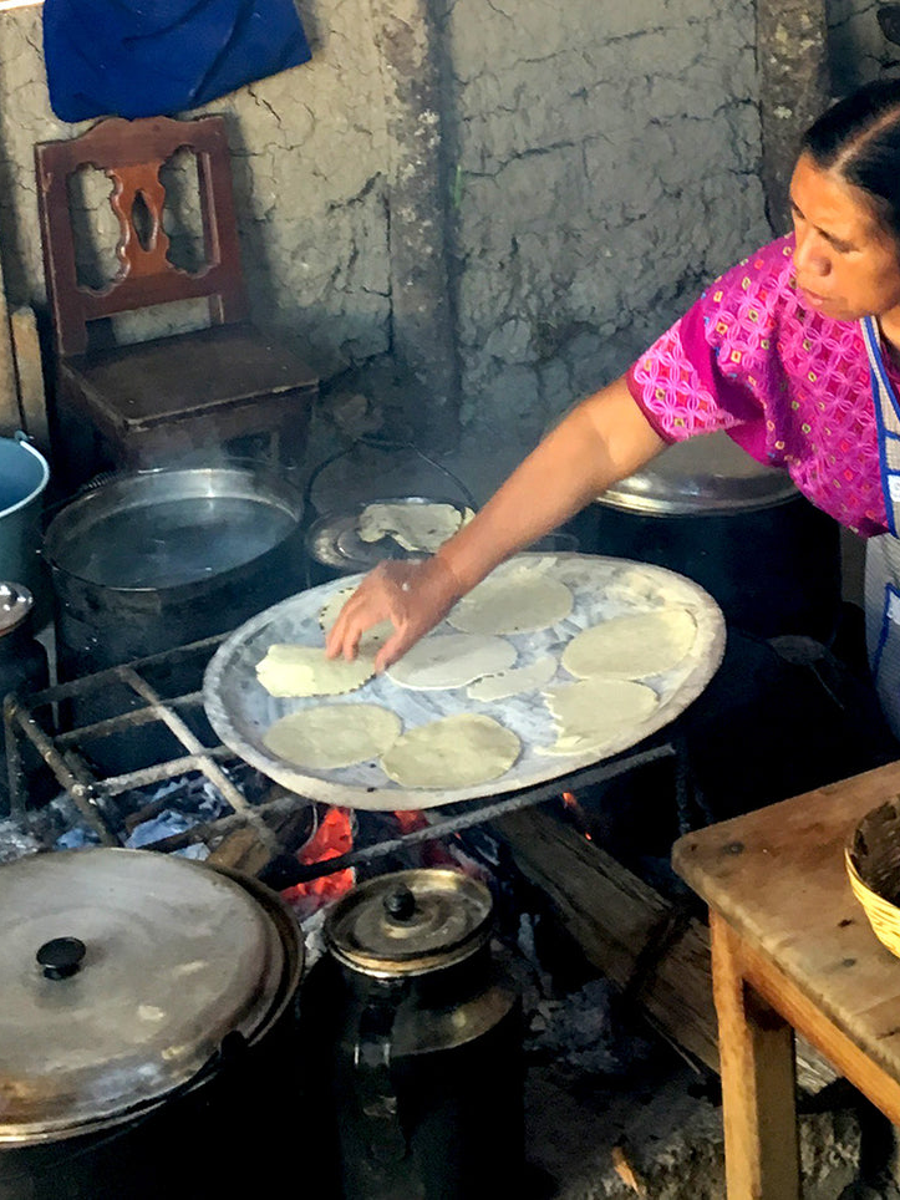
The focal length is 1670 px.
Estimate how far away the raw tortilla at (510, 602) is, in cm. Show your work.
Edge pixels: (447, 621), (571, 592)
Actual size ≈ 24.8 cm
Size in the image = √((571 − 447)² + (621 − 592)²) = 127 px
Distance from the camera = focal length × actual size / size in the image = 1670 × 24.8 / 127 = 326.1 cm
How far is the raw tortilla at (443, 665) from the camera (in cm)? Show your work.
Edge pixels: (385, 672), (517, 656)
Actual size ≈ 24.4 cm
Size in the image = √((517 − 385)² + (672 − 656)²) = 133 px
Distance from the camera = focal length × actual size / size in the image = 1670 × 24.4 / 133 = 306.4 cm
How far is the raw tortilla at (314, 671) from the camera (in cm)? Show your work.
Edge pixels: (255, 671), (374, 671)
Actual size ≈ 20.9 cm
Size in the image = 374 − 255 = 119 px
Distance from the camera = focal length × actual size / size in the image = 1670 × 20.9 / 119 = 293.3 cm
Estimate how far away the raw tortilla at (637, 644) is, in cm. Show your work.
Edge pixels: (561, 660), (696, 633)
Actual size ≈ 25.4 cm
Size in the image = √((696 − 561)² + (660 − 633)²) = 138 px
Distance from the camera = focal length × actual size / size in the image = 1670 × 25.4 / 138 = 307.4 cm
